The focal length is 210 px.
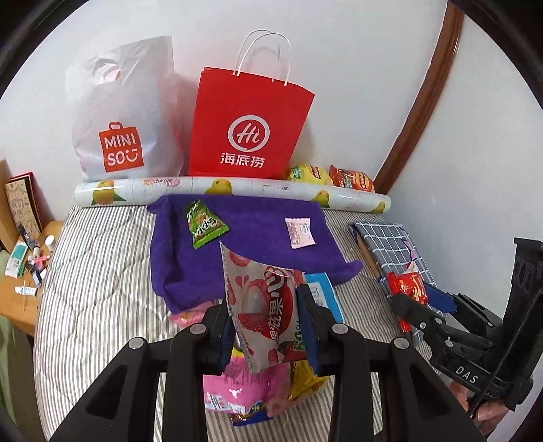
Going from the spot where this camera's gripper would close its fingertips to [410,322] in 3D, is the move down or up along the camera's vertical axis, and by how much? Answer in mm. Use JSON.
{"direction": "down", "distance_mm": 34}

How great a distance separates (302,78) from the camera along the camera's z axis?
40.9 centimetres

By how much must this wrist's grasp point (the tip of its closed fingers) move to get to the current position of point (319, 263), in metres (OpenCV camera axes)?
(0.101, 0.019, 0.269)

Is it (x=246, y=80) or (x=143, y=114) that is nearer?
(x=143, y=114)

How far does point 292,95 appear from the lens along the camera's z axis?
33.5cm

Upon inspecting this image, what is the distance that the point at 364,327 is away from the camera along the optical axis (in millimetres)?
337

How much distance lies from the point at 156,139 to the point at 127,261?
0.22 meters

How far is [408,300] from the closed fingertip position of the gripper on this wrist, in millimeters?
115

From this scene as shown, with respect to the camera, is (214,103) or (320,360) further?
(214,103)

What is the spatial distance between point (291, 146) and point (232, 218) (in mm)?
204

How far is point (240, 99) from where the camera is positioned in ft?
1.04

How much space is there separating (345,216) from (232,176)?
13.17 inches

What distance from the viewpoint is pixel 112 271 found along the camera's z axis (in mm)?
273

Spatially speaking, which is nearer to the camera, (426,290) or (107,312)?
(426,290)

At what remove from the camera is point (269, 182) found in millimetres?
442

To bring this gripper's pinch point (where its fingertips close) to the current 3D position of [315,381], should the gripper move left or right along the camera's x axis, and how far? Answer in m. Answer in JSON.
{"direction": "right", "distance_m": 0.056}

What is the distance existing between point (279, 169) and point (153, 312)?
0.39 m

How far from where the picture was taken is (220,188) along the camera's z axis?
40.2 cm

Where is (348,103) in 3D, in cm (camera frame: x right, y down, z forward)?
(23.3, -38.6, 48.3)

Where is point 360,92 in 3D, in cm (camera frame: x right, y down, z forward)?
(27.0, -41.8, 45.9)

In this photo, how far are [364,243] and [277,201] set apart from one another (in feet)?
0.77

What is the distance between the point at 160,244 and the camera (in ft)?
0.97

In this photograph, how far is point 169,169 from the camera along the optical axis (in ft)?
1.28

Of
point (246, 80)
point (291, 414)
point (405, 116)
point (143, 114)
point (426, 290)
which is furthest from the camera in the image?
point (405, 116)

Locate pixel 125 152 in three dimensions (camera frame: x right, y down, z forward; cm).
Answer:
(-27.0, -15.9, 30.3)

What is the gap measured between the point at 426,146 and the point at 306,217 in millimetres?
551

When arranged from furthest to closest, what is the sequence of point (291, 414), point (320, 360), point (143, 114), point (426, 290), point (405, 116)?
1. point (405, 116)
2. point (143, 114)
3. point (291, 414)
4. point (426, 290)
5. point (320, 360)
